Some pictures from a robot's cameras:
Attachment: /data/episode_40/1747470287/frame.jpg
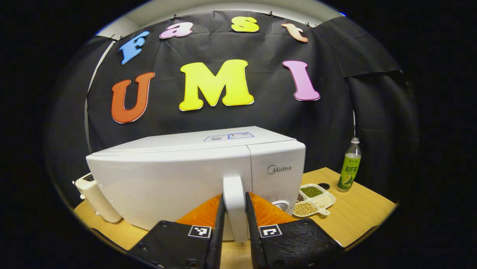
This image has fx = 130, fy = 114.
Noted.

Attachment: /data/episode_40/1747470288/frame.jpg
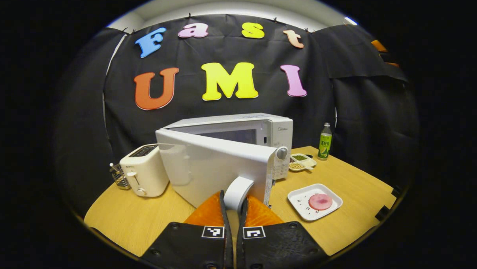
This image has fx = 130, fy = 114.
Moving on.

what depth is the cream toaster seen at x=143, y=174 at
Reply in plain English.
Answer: It's 26.9cm away.
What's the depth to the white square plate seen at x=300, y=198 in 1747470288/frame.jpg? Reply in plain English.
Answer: 29.1cm from the camera.
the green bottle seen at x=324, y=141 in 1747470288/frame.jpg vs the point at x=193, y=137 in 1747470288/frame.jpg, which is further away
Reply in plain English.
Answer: The green bottle seen at x=324, y=141 in 1747470288/frame.jpg, I'd say.
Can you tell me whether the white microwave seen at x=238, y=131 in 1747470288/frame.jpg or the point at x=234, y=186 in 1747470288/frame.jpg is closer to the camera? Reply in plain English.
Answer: The point at x=234, y=186 in 1747470288/frame.jpg is the nearer one.
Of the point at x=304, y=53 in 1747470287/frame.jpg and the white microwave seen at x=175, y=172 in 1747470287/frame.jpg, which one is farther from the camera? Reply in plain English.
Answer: The point at x=304, y=53 in 1747470287/frame.jpg sits farther back.
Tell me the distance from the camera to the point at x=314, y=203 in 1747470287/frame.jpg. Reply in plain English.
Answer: Approximately 25.1cm.
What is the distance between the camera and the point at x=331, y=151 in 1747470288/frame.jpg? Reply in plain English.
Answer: Approximately 77.9cm.
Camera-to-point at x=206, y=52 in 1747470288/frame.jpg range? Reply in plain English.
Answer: Close to 62.9cm.
